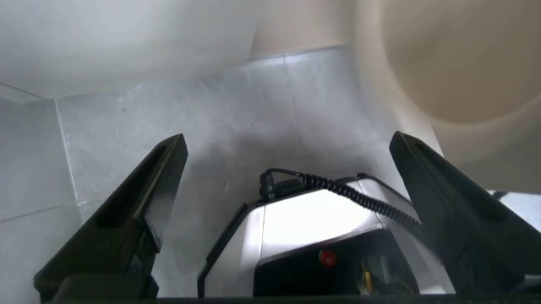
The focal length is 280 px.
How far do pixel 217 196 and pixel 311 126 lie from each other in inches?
12.03

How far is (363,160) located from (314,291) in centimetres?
40.6

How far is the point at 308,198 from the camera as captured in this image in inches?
18.51

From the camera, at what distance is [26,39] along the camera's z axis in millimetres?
307

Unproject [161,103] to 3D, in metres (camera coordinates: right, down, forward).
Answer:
(-0.266, -0.128, 0.665)

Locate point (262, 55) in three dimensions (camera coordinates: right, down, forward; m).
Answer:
(-0.016, -0.210, 0.571)

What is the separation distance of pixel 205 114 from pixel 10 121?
36.5 centimetres

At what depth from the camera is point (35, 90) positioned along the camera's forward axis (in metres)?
0.468

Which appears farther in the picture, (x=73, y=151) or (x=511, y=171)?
(x=73, y=151)

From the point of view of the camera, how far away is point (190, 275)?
2.203 ft

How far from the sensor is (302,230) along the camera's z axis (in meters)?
0.471

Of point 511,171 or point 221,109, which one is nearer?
point 511,171

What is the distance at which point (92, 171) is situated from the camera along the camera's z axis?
635 millimetres

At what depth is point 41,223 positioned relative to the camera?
49.7 centimetres

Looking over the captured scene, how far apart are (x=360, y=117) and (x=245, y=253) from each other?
0.500 meters

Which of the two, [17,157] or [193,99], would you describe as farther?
[193,99]

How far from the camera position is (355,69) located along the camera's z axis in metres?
0.765
